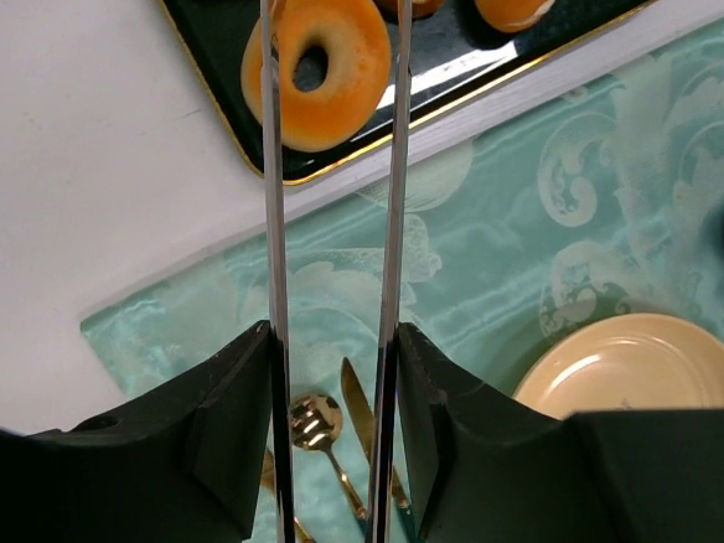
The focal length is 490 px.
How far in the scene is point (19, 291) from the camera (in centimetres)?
29.8

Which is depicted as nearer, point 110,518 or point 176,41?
point 110,518

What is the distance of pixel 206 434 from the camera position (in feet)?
0.254

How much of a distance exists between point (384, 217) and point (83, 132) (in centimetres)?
19.5

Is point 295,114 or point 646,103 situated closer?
point 295,114

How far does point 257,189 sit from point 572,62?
229 millimetres

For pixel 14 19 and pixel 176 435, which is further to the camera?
pixel 14 19

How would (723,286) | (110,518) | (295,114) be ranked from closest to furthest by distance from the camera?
1. (110,518)
2. (295,114)
3. (723,286)

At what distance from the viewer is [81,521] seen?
4.8cm

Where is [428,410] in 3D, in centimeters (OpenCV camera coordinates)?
(1.1, 2.3, 8.0)

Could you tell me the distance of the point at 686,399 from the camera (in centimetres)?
36.0

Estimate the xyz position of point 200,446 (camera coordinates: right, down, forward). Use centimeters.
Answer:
(-2.5, 2.7, 7.5)

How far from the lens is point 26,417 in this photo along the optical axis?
0.306 m

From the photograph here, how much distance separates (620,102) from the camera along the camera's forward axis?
335 millimetres

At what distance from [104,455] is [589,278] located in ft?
1.165

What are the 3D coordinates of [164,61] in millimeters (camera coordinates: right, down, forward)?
(-122, -129, 296)

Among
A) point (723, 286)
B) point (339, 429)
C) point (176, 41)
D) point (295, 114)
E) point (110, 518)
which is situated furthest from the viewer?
point (723, 286)

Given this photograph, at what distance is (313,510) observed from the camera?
33.8 centimetres

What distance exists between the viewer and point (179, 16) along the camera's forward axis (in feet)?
0.951

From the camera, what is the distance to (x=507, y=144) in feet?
1.071

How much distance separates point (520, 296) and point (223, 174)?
0.713 feet

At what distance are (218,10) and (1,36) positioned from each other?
0.128 meters

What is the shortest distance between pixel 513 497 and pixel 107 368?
31.4 centimetres
